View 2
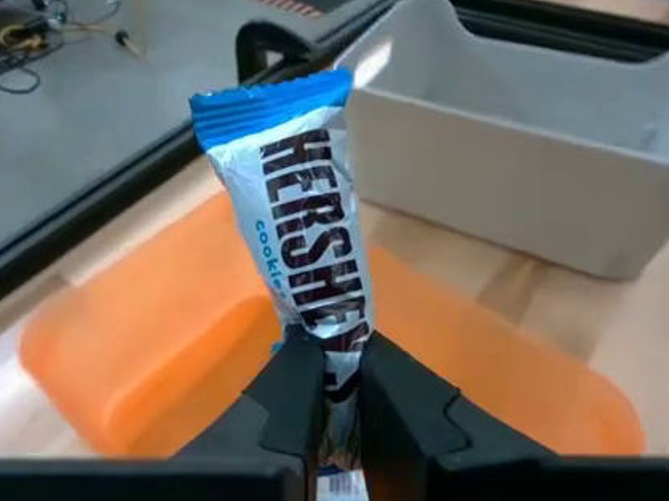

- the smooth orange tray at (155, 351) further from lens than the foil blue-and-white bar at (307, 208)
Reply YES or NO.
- YES
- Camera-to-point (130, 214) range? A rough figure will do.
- 32 centimeters
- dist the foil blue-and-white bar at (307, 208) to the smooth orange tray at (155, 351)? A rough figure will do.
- 18 centimeters
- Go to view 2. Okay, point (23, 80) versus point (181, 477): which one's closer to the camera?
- point (181, 477)
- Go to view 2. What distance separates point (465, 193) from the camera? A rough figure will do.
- 28 centimeters
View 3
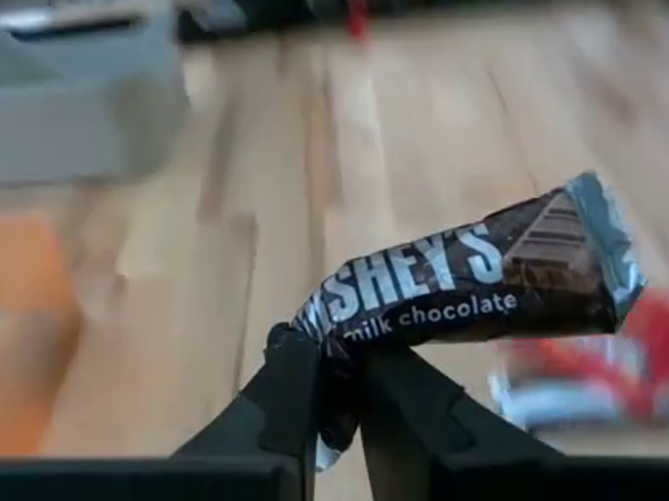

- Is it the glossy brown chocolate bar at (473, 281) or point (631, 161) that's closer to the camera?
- the glossy brown chocolate bar at (473, 281)
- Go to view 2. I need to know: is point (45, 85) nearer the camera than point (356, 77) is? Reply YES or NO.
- NO
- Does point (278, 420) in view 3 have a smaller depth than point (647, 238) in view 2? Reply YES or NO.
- YES
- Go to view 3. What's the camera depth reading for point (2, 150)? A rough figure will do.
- 36 centimeters
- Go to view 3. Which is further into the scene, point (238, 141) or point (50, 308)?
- point (238, 141)
